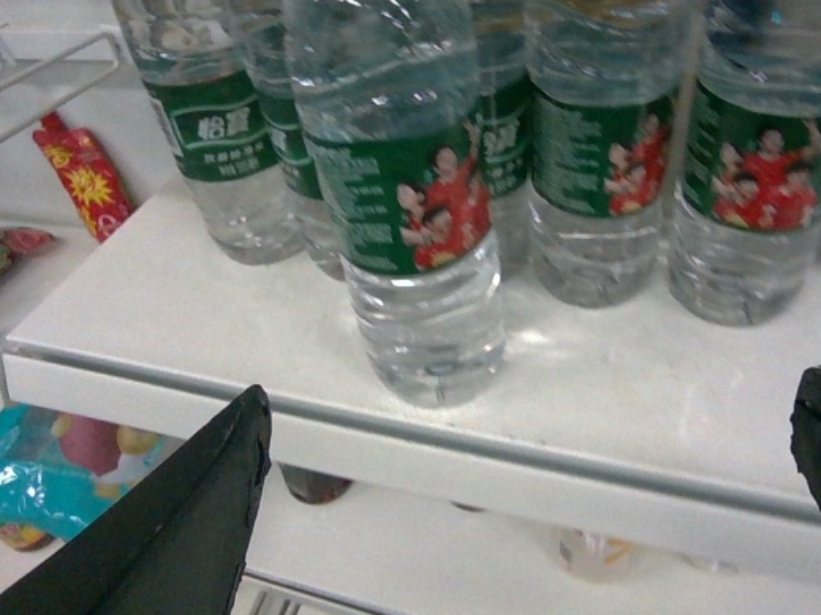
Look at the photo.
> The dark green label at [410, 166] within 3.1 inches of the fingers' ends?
No.
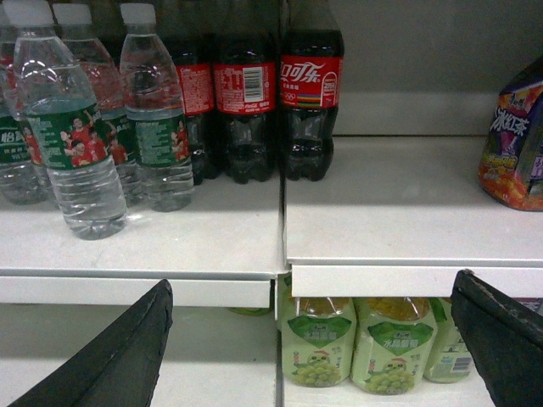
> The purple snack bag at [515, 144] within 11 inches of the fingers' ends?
No.
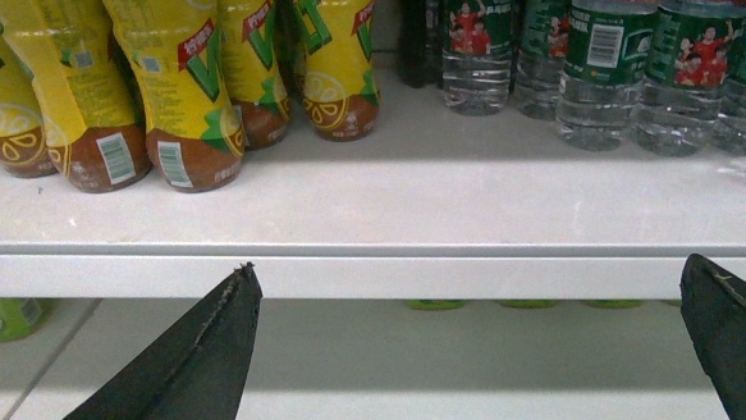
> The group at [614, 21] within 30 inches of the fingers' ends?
Yes.
